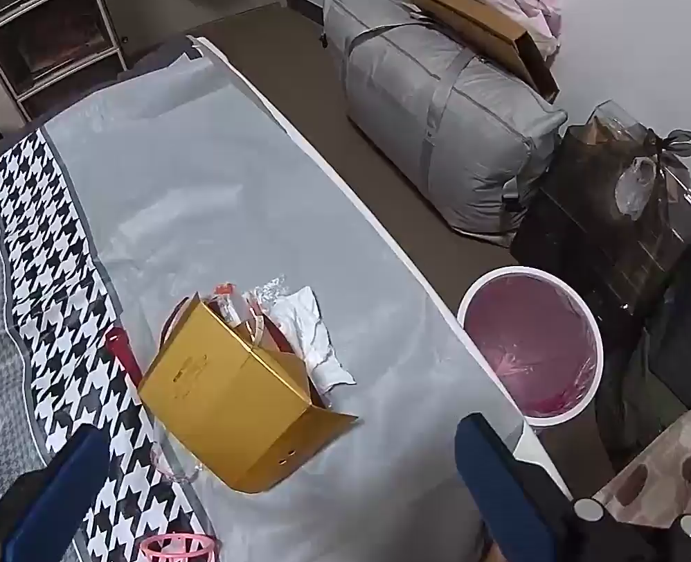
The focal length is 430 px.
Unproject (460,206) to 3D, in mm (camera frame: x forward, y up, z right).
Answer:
(905, 163, 253)

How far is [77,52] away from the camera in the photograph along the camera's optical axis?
3.481 ft

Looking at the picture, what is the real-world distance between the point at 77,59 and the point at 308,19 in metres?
1.058

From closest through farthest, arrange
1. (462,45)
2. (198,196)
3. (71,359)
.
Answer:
(71,359) < (198,196) < (462,45)

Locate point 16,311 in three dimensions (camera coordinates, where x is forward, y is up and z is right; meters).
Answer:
(0.368, -0.028, -0.360)

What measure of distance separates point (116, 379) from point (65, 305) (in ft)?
0.385

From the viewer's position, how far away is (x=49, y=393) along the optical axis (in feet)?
1.095

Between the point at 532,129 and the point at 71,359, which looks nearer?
the point at 71,359

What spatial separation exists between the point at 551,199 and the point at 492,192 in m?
0.138

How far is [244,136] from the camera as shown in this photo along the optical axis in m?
0.476

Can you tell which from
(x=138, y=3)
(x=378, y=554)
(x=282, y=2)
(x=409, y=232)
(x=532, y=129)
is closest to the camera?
(x=378, y=554)

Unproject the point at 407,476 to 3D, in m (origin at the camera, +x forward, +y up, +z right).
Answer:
(0.293, -0.144, 0.050)

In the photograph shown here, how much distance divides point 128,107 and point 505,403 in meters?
0.590

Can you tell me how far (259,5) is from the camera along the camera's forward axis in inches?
68.09

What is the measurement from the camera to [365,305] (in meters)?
0.362

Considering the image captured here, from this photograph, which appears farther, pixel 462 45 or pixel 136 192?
pixel 462 45

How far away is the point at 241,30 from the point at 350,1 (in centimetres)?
94.6

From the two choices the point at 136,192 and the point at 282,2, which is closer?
the point at 136,192

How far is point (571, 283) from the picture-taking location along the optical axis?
864mm

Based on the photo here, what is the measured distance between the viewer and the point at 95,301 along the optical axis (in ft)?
1.307

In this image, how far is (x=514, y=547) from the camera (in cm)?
7.3

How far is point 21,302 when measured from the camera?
381mm

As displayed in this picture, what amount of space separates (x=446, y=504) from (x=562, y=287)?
0.491 meters
